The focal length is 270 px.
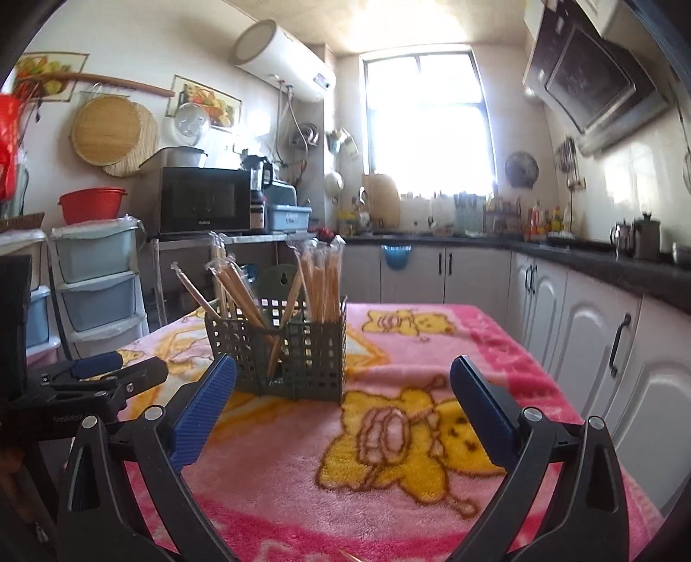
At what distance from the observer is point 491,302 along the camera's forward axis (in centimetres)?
142.3

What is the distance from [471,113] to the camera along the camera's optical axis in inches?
70.60

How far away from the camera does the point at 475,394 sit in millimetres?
83

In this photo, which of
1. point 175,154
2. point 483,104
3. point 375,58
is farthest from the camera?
point 375,58

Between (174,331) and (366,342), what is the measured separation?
1.460 ft

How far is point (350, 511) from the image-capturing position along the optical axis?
15.1 cm

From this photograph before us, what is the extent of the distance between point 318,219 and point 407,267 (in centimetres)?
86.0

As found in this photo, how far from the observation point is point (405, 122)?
2.05m

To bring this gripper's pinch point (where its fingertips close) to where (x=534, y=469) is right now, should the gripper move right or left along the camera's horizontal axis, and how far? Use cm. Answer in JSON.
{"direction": "right", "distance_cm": 4.6}

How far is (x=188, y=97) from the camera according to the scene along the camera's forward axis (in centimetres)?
104.3

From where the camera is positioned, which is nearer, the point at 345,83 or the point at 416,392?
the point at 416,392

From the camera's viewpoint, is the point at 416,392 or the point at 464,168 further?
the point at 464,168

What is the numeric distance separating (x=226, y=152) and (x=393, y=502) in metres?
1.80

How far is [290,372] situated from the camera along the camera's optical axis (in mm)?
307

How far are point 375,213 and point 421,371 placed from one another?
1928 mm

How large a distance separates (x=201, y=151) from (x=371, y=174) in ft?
5.08

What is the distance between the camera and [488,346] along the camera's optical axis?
17.05 inches

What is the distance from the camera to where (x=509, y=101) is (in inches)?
59.97

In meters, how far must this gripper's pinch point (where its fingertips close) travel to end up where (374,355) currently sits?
0.32

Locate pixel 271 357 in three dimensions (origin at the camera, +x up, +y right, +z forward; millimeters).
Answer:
(-90, -89, 311)

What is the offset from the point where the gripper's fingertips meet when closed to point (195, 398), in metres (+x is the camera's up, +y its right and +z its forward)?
(-0.003, -0.052, -0.055)

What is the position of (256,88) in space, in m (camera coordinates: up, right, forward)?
(1.481, -0.653, 1.522)

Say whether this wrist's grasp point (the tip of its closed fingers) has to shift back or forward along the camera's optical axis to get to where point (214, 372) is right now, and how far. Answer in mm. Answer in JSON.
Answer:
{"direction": "back", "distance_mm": 38}

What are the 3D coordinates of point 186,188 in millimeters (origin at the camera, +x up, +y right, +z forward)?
(364, -593, 831)

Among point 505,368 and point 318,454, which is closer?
point 318,454

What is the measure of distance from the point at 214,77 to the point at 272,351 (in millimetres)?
1812

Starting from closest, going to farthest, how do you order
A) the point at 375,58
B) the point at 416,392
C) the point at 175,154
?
the point at 416,392 < the point at 175,154 < the point at 375,58
